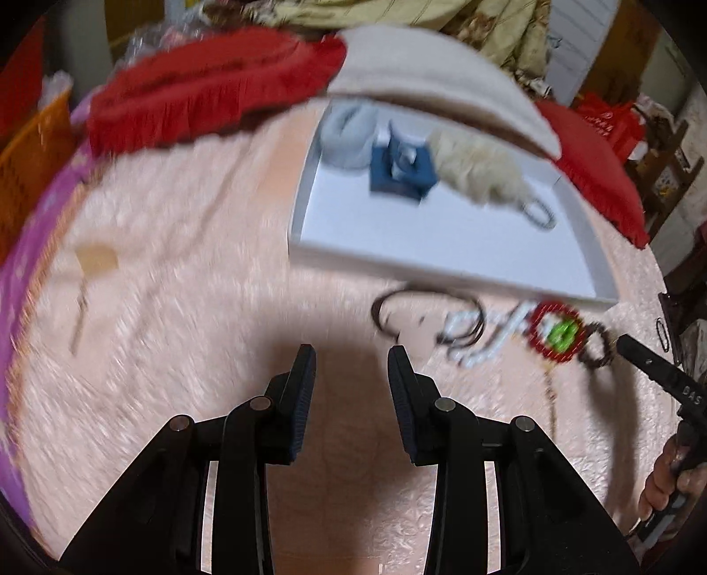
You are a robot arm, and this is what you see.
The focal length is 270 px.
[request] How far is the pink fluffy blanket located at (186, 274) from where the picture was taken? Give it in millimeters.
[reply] Around 162 mm.
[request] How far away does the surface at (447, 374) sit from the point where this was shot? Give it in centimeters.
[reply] Around 16.0 cm.
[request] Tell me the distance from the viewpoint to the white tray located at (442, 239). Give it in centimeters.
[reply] Around 20.8 cm.
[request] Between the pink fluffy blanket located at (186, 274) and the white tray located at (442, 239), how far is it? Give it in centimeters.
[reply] Around 19.4 cm.
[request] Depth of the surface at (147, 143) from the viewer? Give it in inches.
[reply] Around 8.2 in.
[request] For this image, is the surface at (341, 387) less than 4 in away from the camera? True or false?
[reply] False.
